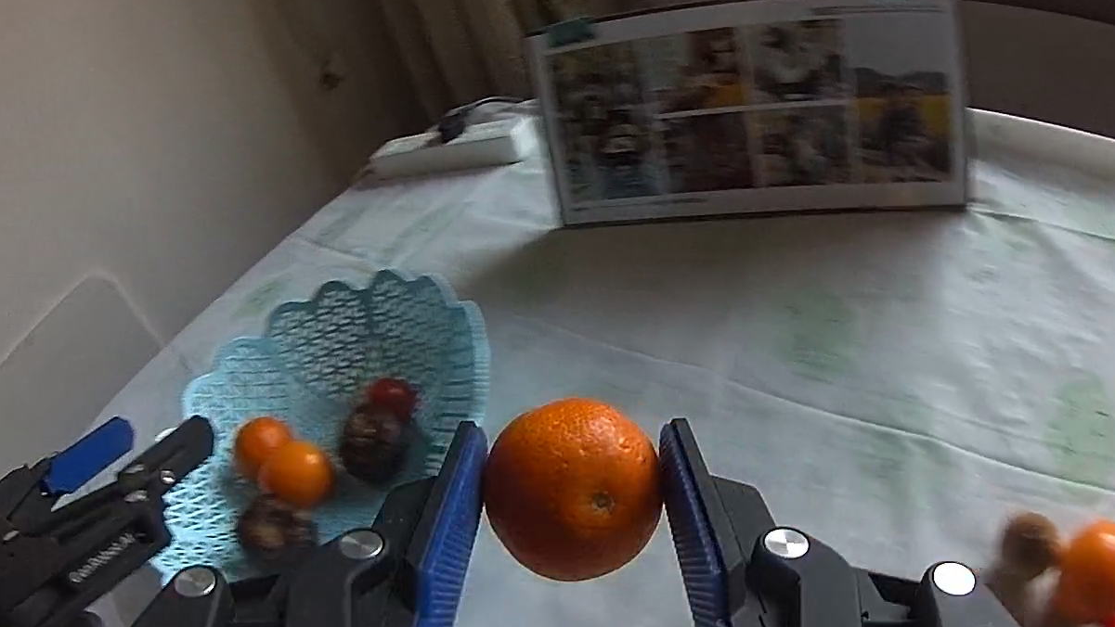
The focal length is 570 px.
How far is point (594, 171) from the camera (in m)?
0.392
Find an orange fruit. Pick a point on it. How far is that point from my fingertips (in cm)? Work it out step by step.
Where the fingertips would meet: pixel (578, 448), depth: about 12.9 cm
Orange fruit: pixel (570, 471), depth: about 10.6 cm
Ahead = object depth - fingertip depth = 10.6 - 12.9 = -2.3 cm
Right of the fingertips: about -0.2 cm
Down from the fingertips: about -0.2 cm
Distance = sqrt(ahead^2 + right^2 + down^2) = sqrt((-2.3)^2 + (-0.2)^2 + (-0.2)^2) = 2.3 cm
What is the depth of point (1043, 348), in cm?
21.4
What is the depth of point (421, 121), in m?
0.961
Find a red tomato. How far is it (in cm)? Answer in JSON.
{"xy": [390, 391], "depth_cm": 29.1}
